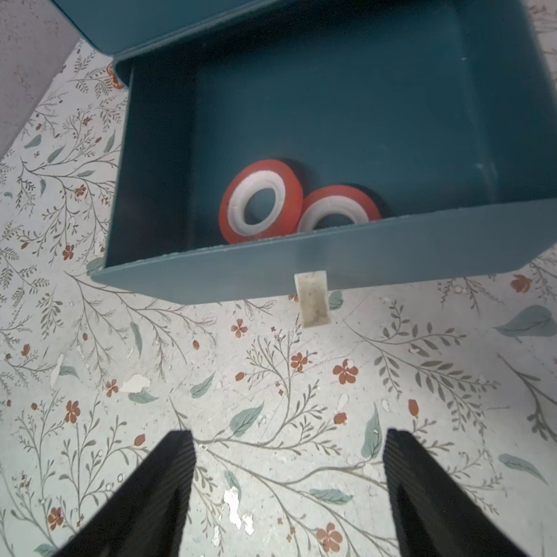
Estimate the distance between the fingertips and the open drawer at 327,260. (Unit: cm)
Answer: 6.6 cm.
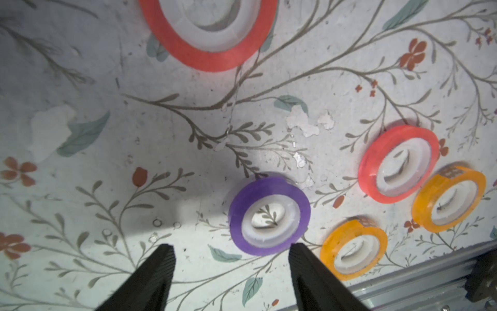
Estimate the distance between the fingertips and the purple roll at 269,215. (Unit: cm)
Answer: 3.3 cm.
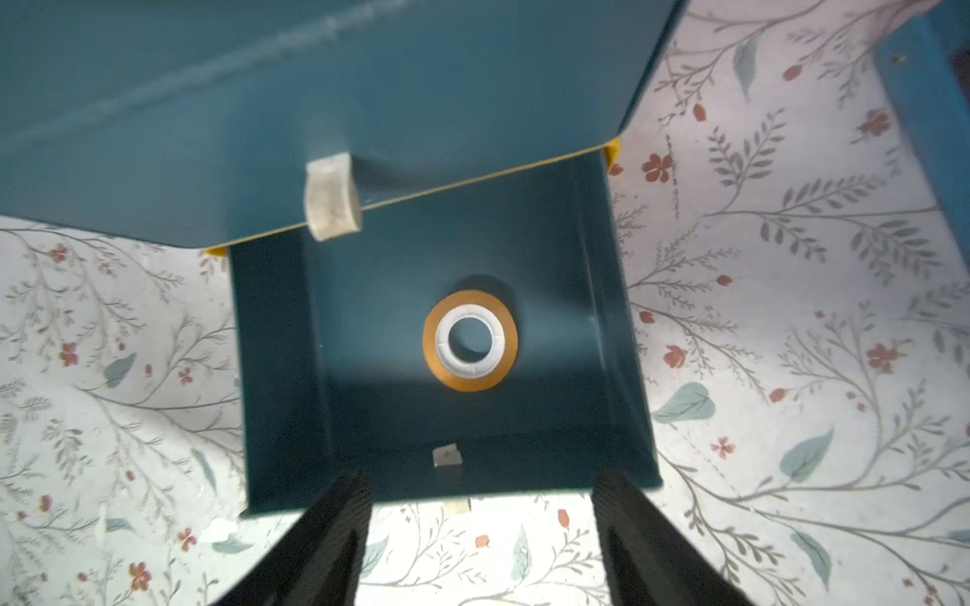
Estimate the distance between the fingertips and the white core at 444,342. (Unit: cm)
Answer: 11.7 cm.
